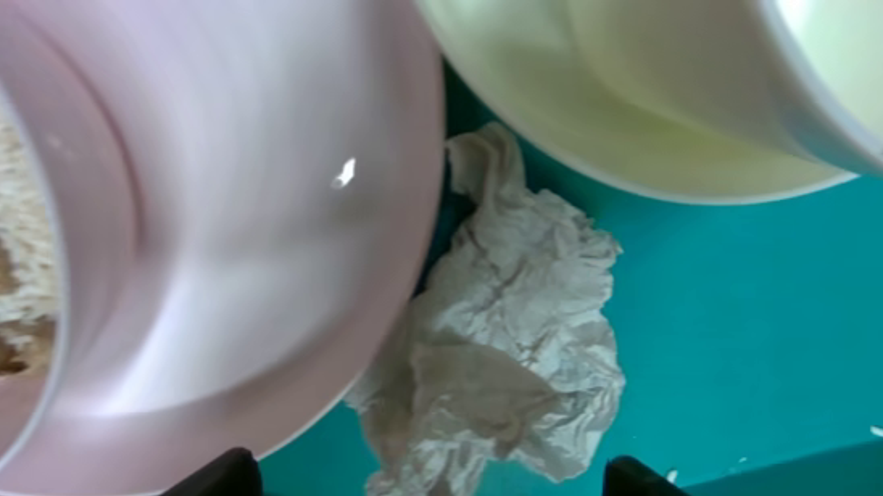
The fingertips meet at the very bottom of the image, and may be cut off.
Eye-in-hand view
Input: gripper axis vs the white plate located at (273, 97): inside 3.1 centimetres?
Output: No
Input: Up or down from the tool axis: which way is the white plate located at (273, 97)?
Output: Up
